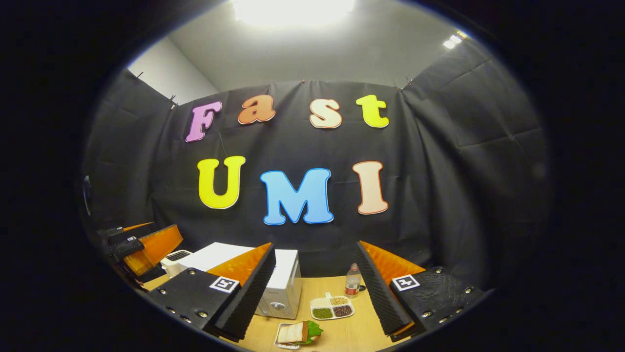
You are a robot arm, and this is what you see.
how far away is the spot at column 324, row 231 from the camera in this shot 710 mm
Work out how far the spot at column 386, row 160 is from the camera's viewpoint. 767 mm
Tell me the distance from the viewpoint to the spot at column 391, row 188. 744 mm
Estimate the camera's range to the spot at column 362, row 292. 468 mm
